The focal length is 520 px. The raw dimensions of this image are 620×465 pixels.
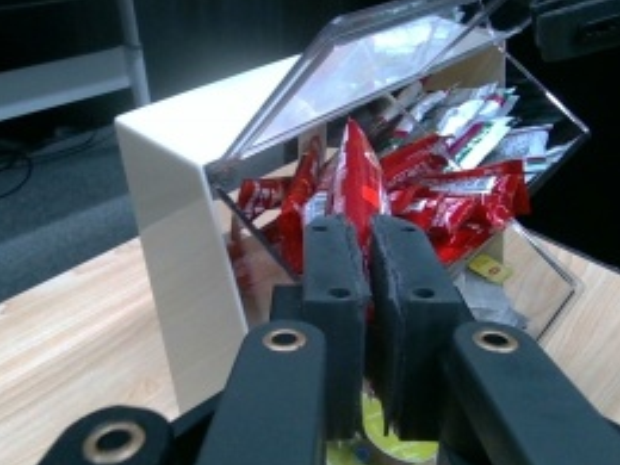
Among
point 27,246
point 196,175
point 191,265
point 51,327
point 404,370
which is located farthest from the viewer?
point 27,246

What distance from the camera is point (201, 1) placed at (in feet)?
7.056

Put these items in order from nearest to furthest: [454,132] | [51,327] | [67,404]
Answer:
1. [454,132]
2. [67,404]
3. [51,327]

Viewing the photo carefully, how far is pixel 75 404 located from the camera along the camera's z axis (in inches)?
15.72

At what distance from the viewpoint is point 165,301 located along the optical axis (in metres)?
0.287

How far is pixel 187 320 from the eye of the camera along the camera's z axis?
27.8 cm

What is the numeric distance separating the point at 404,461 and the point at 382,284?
0.739ft

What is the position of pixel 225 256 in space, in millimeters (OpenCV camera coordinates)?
(-36, 10, 218)

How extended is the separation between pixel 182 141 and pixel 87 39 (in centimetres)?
203.4

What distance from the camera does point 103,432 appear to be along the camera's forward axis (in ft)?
0.185

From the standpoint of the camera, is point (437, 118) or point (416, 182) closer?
point (416, 182)

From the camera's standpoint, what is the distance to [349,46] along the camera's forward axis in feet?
0.506

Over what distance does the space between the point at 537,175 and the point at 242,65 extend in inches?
89.63

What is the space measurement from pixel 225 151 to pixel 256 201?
30 millimetres

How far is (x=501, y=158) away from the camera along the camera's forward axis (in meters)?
0.323

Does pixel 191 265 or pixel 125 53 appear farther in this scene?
pixel 125 53

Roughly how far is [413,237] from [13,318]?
0.472 metres

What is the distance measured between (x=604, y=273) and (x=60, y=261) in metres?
1.412

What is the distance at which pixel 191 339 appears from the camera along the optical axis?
287 mm

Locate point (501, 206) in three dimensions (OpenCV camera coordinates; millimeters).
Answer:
(87, -12, 236)

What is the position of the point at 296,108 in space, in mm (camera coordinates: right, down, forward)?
(-5, -44, 184)

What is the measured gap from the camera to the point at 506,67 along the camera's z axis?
37.0 centimetres
